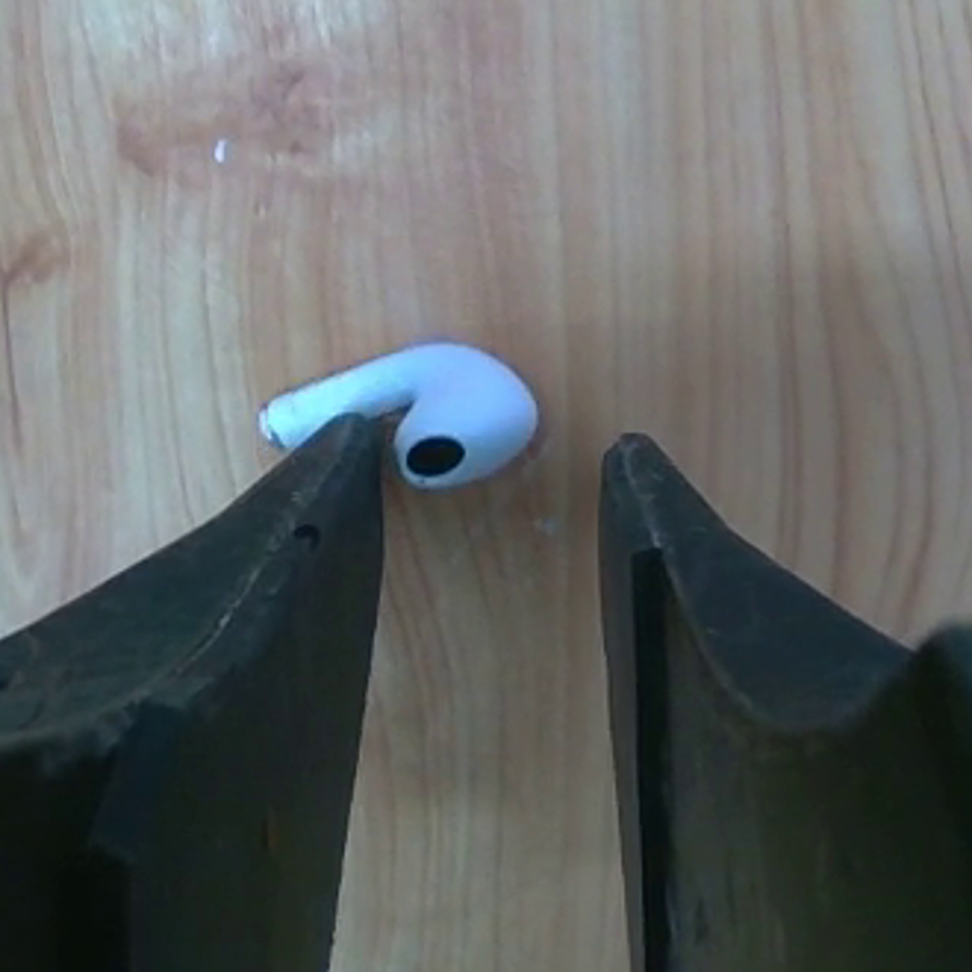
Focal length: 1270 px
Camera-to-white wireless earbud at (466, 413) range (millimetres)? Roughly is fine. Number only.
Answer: 150
